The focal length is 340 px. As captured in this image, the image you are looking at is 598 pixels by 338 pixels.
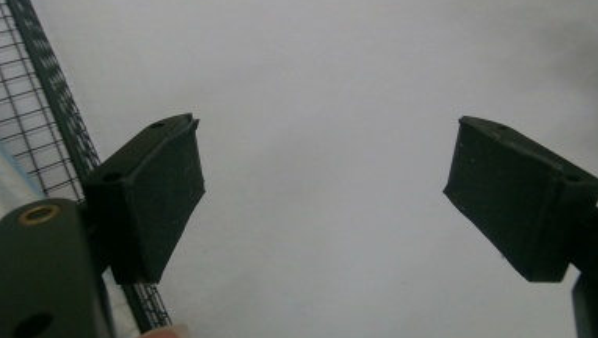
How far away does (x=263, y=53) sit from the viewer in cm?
25.8

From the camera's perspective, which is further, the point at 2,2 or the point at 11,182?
the point at 2,2

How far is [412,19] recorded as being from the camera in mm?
313

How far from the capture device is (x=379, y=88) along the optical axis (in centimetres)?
26.6

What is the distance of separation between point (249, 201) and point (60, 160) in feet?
0.35

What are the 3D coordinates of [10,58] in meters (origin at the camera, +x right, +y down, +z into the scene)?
(-0.179, -0.068, 0.213)

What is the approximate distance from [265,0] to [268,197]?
176mm

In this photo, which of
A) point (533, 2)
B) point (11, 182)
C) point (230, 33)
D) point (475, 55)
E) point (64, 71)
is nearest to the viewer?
point (11, 182)

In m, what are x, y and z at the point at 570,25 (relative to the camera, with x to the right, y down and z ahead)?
(0.301, -0.159, 0.366)

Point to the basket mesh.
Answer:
[24, 97]

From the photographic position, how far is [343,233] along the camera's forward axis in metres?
0.21

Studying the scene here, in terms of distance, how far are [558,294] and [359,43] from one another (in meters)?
0.23

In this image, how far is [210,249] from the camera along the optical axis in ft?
0.62

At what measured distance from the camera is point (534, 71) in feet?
1.04

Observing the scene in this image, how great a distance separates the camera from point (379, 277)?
0.659ft

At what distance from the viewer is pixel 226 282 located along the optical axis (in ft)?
0.60

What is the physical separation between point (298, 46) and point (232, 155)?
111mm

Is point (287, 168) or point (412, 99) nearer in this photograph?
point (287, 168)
